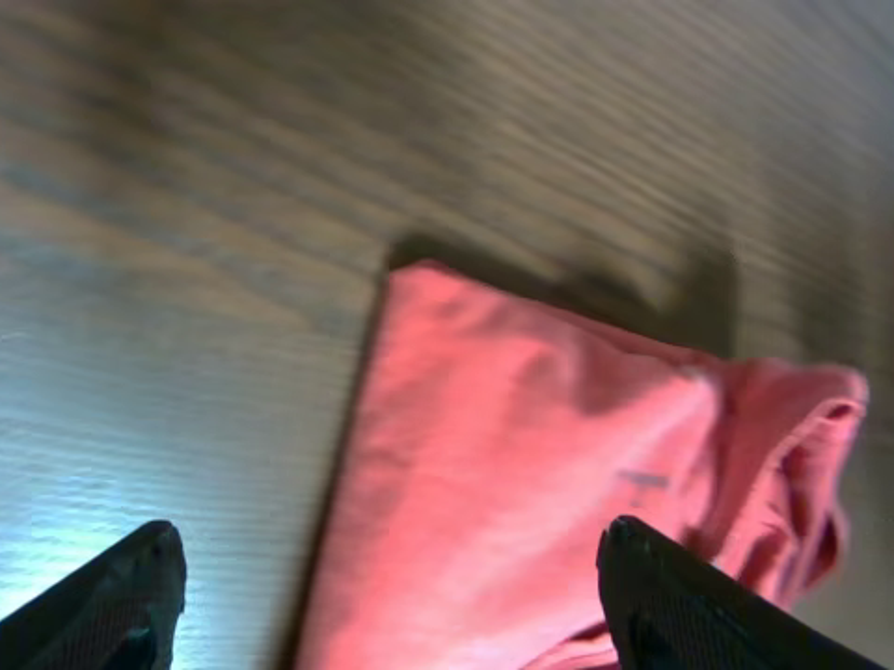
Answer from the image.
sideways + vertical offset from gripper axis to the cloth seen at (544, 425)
right: 4.9 cm / down: 4.0 cm
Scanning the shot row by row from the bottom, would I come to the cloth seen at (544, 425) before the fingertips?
no
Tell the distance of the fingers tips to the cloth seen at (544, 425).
11.3 cm
